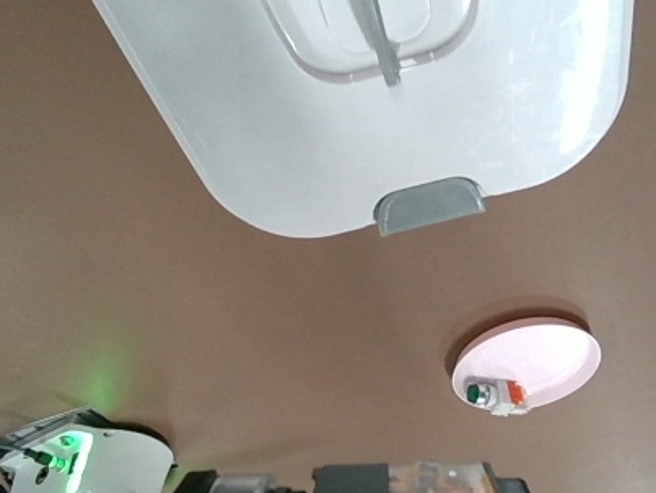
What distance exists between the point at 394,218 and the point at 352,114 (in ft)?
0.244

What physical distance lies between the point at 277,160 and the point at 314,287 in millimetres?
315

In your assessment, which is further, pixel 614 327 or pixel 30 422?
pixel 30 422

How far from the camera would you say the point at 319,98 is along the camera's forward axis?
31.5cm

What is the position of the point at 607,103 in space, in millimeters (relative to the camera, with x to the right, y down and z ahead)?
(148, -76, 323)

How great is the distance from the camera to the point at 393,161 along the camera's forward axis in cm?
34.3

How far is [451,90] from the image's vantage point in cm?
31.4

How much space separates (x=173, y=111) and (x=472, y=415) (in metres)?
0.658

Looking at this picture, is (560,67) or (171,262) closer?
(560,67)

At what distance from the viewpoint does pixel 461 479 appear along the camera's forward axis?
0.435 ft

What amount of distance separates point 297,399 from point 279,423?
0.064 meters

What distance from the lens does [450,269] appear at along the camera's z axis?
2.074 feet

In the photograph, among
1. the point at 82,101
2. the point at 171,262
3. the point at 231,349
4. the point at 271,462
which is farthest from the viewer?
the point at 271,462

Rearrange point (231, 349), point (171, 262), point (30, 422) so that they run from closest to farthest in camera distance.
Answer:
point (171, 262)
point (231, 349)
point (30, 422)

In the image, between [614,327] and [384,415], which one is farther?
[384,415]

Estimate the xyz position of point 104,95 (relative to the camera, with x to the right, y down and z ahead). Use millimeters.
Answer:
(-161, -110, 486)

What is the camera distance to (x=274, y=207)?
0.365 metres

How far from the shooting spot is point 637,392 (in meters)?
0.819

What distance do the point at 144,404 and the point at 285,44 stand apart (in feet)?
1.974

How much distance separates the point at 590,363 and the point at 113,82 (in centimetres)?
59.9

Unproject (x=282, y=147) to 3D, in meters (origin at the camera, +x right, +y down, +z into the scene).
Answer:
(-0.023, -0.051, 0.335)

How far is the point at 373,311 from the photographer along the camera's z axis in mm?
675

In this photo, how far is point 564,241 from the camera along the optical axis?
0.609m
